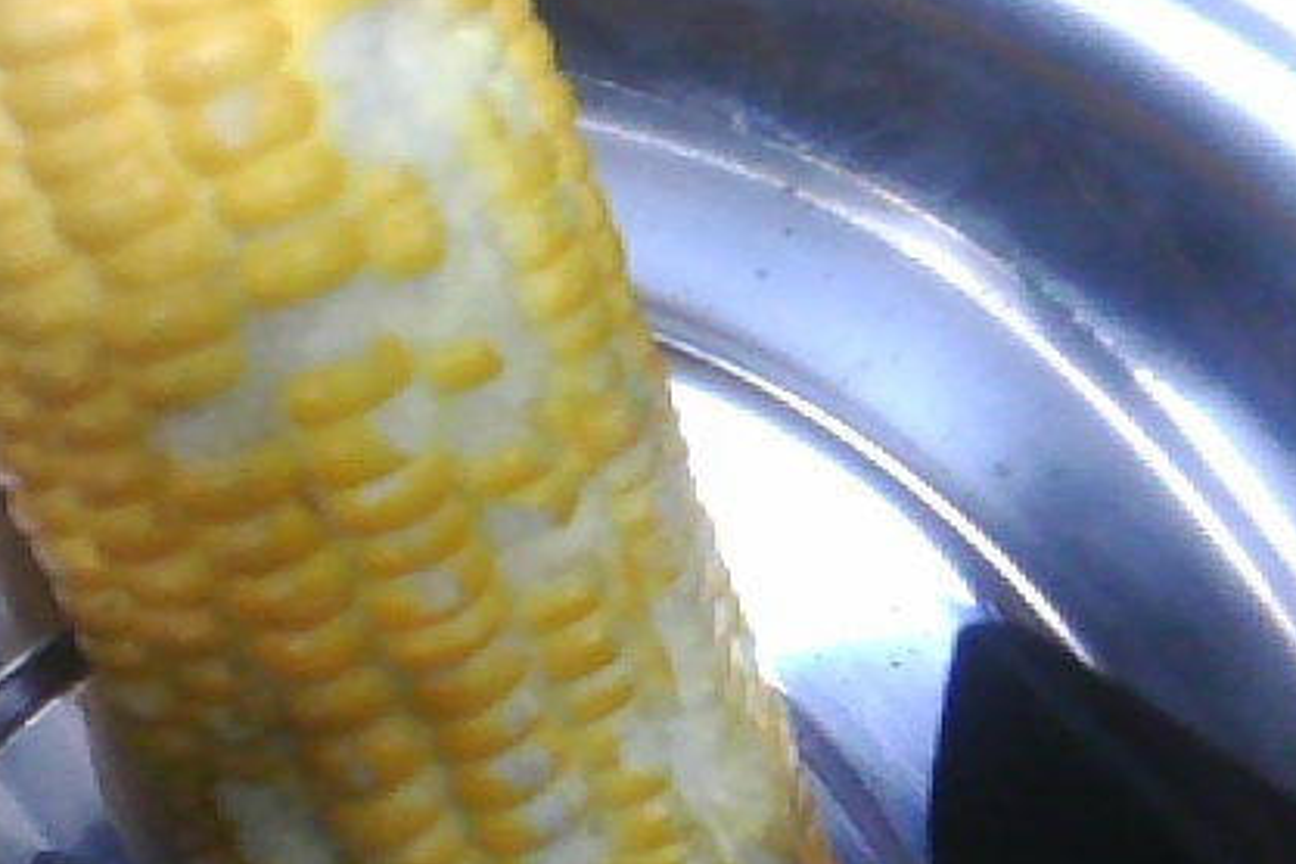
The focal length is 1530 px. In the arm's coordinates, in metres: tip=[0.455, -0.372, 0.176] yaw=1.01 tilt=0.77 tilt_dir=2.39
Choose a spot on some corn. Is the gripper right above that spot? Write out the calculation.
Corn: at (200, 94)
Spot straight below the gripper: (446, 747)
Gap right in the image ~ -0.023 m
Gap up in the image ~ 0.028 m
Image right, in the arm's axes = (cos(yaw), sin(yaw)) = (cos(1.01), sin(1.01)) = (0.532, 0.847)
Image up, in the arm's axes = (-sin(yaw), cos(yaw)) = (-0.847, 0.532)
Move = gap right * image right + gap up * image up = -0.023 * (0.532, 0.847) + 0.028 * (-0.847, 0.532) = (-0.036, -0.005) m
New position = tip + move = (0.455, -0.372) + (-0.036, -0.005) = (0.419, -0.377) m
Distance to move = sqrt((-0.036)**2 + (-0.005)**2) = 0.036 m
Lined up (within 0.02 m)? 0.036 >= 0.02, so no
